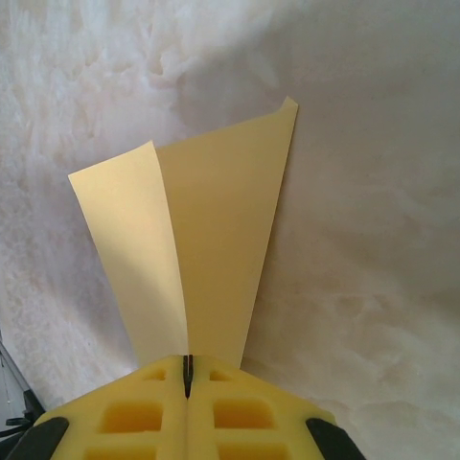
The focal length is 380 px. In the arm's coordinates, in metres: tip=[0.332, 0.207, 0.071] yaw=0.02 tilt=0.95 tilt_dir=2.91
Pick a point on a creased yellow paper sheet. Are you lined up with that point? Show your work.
Creased yellow paper sheet: pixel (209, 208)
Spot straight below the gripper: (330, 311)
Gap right in the image ≈ -0.026 m
Gap up in the image ≈ 0.035 m
Image right, in the arm's axes = (cos(yaw), sin(yaw)) = (cos(0.02), sin(0.02)) = (1.000, 0.020)
Image up, in the arm's axes = (-sin(yaw), cos(yaw)) = (-0.020, 1.000)
Move = gap right × image right + gap up × image up = -0.026 × (1.000, 0.020) + 0.035 × (-0.020, 1.000) = (-0.027, 0.034) m
Target = tip + move = (0.332, 0.207) + (-0.027, 0.034) = (0.305, 0.241) m
Distance to move = √((-0.027)² + 0.034²) = 0.043 m
Lined up (within 0.02 m)? 0.043 ≥ 0.02, so no
